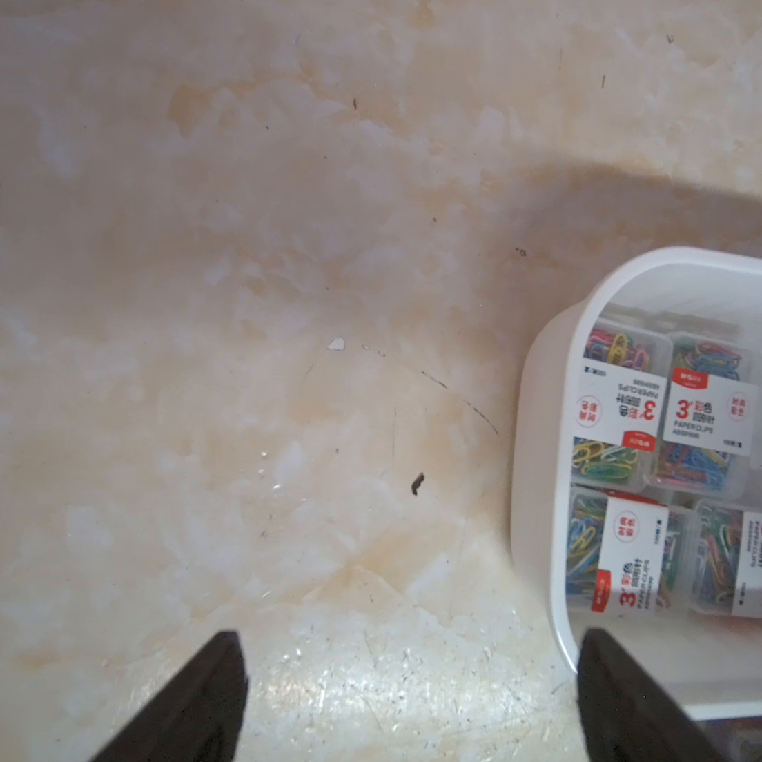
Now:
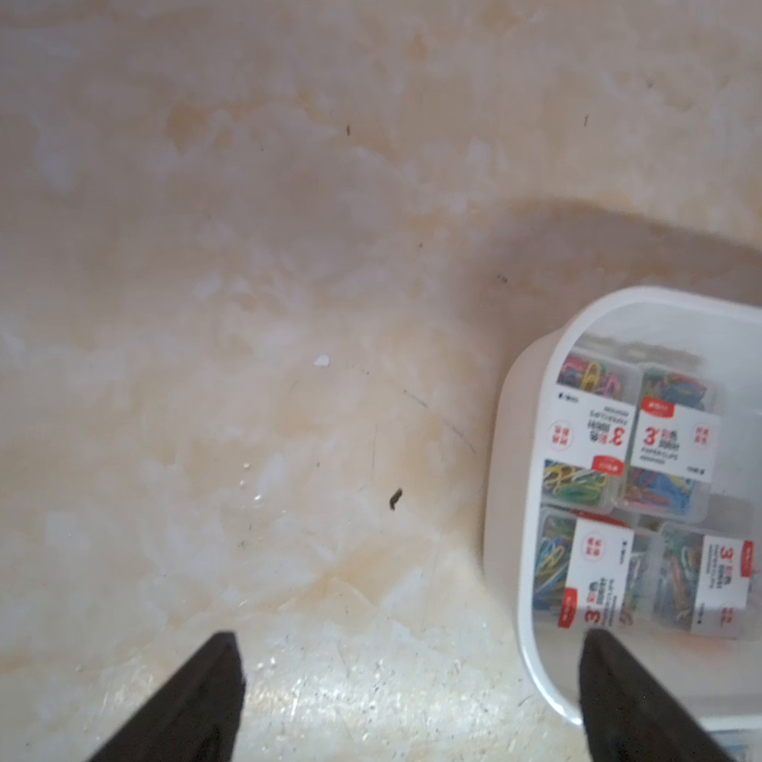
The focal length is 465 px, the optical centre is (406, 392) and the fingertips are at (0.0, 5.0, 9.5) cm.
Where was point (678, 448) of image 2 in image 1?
[713, 420]
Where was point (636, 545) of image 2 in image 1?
[671, 524]
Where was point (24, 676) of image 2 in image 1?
[52, 672]
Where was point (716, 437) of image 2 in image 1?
[754, 408]
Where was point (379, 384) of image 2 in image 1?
[397, 365]
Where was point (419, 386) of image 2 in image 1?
[438, 367]
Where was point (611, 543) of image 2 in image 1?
[645, 522]
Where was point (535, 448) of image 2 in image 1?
[562, 428]
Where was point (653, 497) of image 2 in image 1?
[687, 473]
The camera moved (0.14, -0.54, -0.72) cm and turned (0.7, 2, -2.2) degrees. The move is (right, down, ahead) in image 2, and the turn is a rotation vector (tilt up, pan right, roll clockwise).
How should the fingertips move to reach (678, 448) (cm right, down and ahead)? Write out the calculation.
Match in image 1: (713, 420)
Lens distortion: small, but non-square pixels can throw off triangulation
Depth ≈ 22.8 cm
Right of the camera ≈ 13.3 cm
Down from the camera ≈ 2.5 cm
From the fingertips = (right, down, depth) − fingertips = (13.3, 2.5, 22.8) − (0.0, 5.0, 9.5) = (13.3, -2.5, 13.3) cm
Between the fingers? no
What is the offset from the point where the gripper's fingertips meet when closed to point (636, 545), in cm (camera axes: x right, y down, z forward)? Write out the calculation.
Match in image 1: (671, 524)
Lens distortion: small
Without the rotation = (671, 524) rotated by (-0.7, -2, 2.2) degrees = (646, 537)
Shift in x = 646 − 636 = 10 px
Pixels from centre = 646 − 406 = 240 px
Depth = (focal length × move right − pixels from centre × move ahead) ÷ shift = (465 × 0.14 − 240 × (-0.72)) ÷ 10 = (65.1 − (-172.8)) ÷ 10 = 237.9 ÷ 10 = 23.8 cm
Right of the camera ≈ 11.7 cm
Down from the camera ≈ 7.3 cm
From the fingertips = (right, down, depth) − fingertips = (11.7, 7.3, 23.8) − (0.0, 5.0, 9.5) = (11.7, 2.3, 14.3) cm
Between the fingers? no
